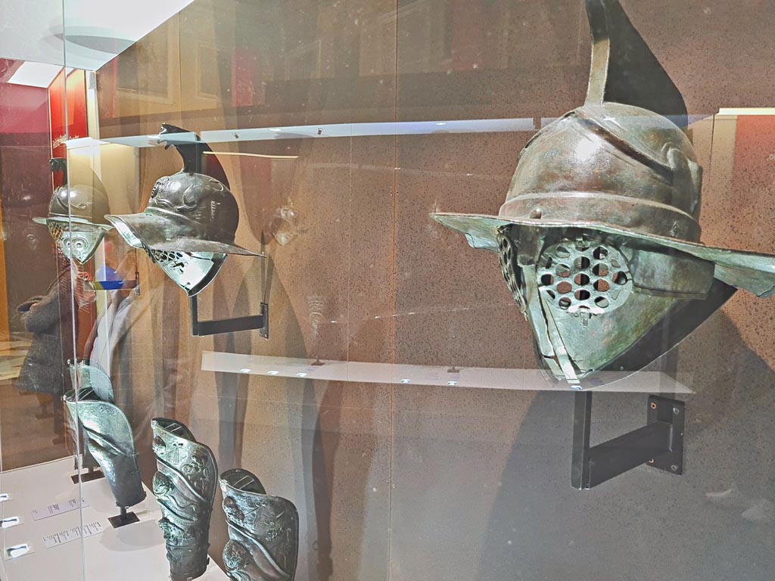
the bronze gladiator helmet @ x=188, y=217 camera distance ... 1.61 m.
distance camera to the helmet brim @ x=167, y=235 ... 1.59 m.
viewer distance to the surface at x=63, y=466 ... 2.06 m.
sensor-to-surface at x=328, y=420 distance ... 1.62 m.
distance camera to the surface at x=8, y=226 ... 2.01 m.
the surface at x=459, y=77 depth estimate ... 1.36 m.
